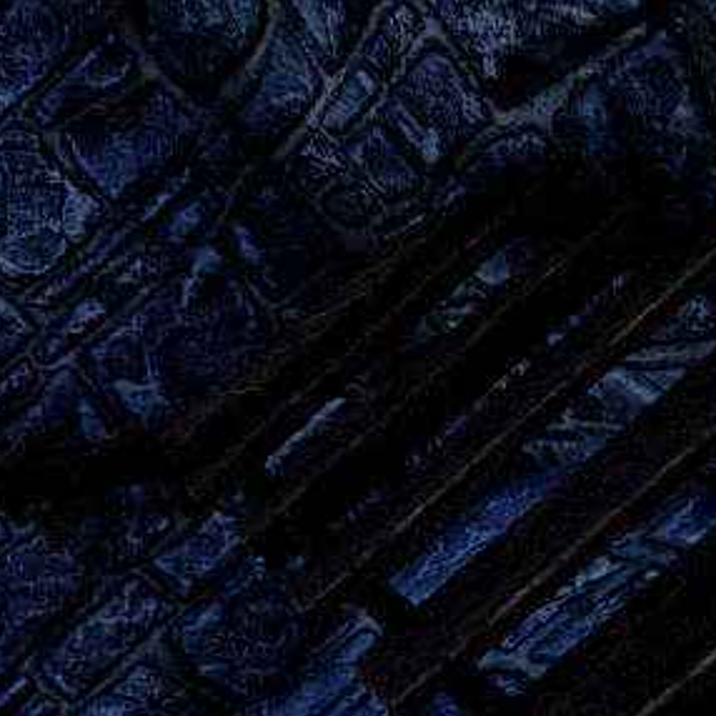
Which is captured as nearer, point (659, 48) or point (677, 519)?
point (659, 48)

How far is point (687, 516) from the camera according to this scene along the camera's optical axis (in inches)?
152

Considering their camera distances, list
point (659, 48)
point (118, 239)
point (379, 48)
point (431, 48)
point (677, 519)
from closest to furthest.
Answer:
point (659, 48) < point (431, 48) < point (379, 48) < point (677, 519) < point (118, 239)

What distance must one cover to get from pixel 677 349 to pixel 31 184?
11.9 ft

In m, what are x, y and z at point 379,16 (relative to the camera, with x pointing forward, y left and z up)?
(3.47, -0.03, 1.26)

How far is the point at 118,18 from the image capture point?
4.99 m

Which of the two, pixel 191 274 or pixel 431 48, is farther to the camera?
pixel 191 274

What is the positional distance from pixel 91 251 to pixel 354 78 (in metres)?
1.94

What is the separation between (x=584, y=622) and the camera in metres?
3.60

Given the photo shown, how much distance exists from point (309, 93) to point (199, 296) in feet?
4.46

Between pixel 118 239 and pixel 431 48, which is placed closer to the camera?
pixel 431 48

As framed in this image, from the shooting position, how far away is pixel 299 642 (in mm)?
5127

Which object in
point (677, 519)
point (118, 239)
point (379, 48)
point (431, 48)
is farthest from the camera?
point (118, 239)

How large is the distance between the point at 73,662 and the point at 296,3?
3.86 m

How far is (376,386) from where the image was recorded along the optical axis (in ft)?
17.6

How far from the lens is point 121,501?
191 inches

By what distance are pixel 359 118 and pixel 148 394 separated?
2.00 m

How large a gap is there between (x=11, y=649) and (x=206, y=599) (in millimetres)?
1319

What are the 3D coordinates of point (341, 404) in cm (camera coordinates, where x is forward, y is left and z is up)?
(529, 13, -33)

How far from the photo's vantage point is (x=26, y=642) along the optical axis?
4.63 m

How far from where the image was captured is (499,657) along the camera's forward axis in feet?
12.3

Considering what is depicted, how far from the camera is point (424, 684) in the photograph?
1.88 m

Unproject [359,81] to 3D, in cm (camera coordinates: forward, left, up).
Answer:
(391, 5, 117)
